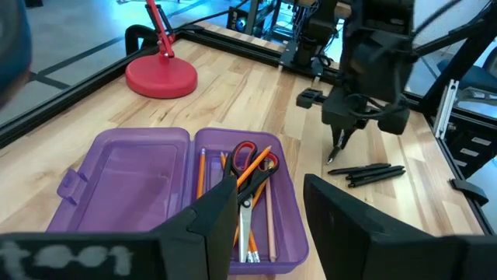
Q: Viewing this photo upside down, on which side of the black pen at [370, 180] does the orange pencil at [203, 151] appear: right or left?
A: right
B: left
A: A
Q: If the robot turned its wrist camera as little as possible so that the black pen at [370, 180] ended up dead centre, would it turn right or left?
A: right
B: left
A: A
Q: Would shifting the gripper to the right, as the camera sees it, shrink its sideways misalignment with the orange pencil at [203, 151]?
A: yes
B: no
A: B
